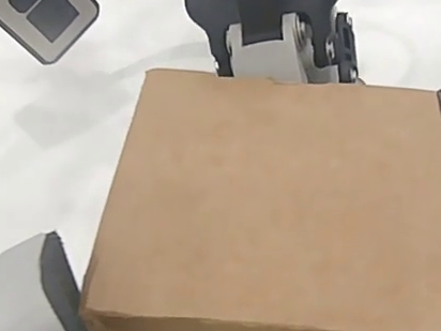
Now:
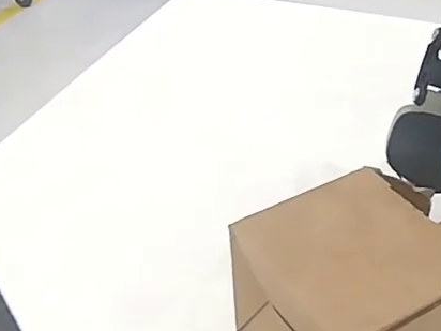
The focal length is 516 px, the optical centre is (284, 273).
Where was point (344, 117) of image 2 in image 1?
out of view
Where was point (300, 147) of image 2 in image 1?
hidden
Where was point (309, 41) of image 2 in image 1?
out of view
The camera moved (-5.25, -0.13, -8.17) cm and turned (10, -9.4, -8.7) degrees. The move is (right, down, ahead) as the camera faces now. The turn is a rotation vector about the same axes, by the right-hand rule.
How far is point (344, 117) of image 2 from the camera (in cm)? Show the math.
Match in image 1: out of view, so can't triangulate
Depth ≈ 43.6 cm
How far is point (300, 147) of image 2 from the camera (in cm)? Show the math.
Match in image 1: hidden, so can't triangulate
Depth ≈ 40.4 cm
